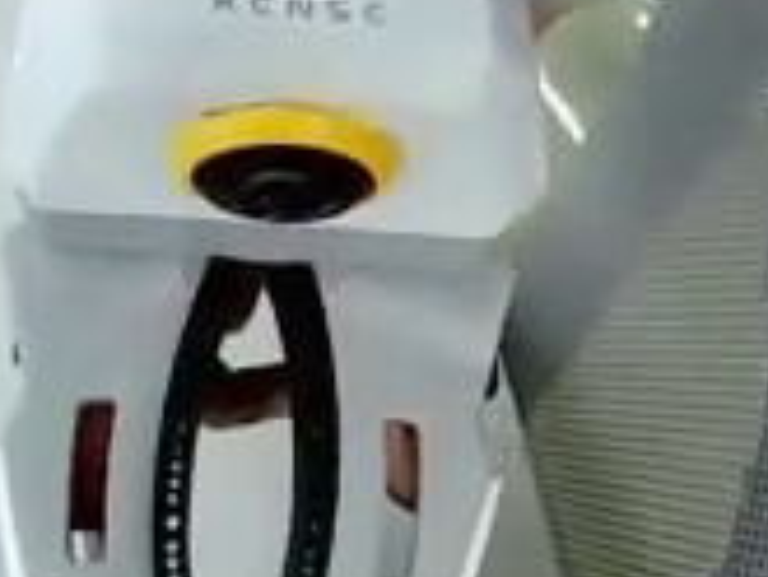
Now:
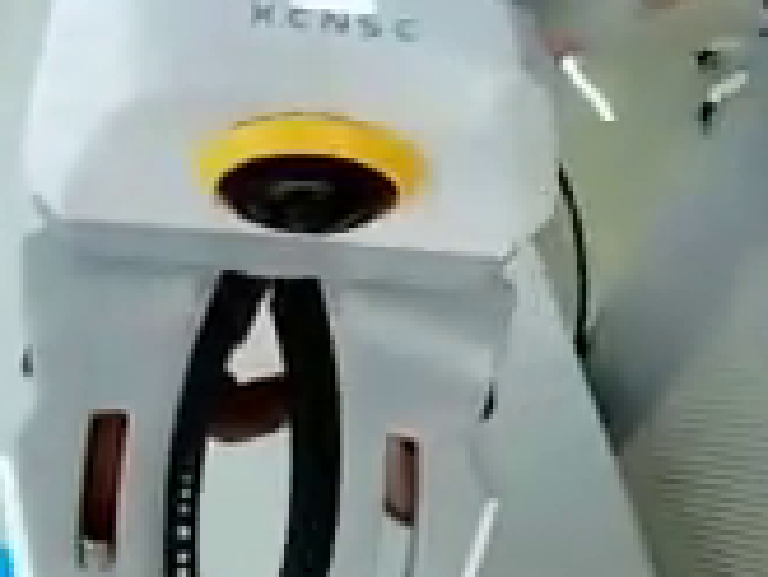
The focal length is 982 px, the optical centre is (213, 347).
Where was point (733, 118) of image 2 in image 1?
[664, 32]
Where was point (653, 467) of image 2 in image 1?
[560, 431]
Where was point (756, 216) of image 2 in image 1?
[688, 139]
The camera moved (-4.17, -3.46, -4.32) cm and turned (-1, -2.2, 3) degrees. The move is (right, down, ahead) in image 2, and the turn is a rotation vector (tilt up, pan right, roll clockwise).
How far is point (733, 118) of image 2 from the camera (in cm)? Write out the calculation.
Same point in image 1: (664, 32)
Lens distortion: too large to triangulate
Depth: about 33.9 cm
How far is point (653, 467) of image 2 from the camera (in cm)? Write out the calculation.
Same point in image 1: (560, 431)
Lens distortion: too large to triangulate
Depth: about 38.8 cm
